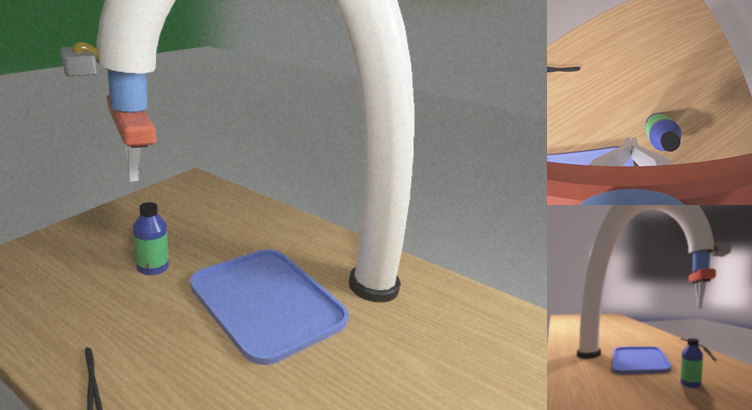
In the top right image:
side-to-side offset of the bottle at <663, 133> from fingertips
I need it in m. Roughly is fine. right 0.05
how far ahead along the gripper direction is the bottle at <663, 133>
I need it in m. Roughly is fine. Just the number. 0.10
